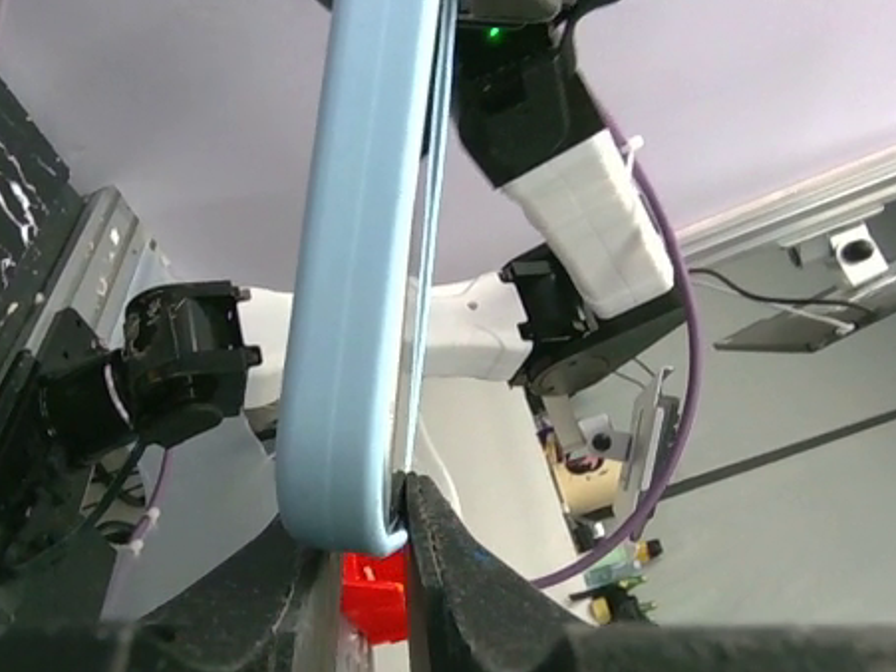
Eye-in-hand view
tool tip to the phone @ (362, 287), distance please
7.0 centimetres

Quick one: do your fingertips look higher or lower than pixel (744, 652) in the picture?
higher

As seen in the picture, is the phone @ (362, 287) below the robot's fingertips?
no

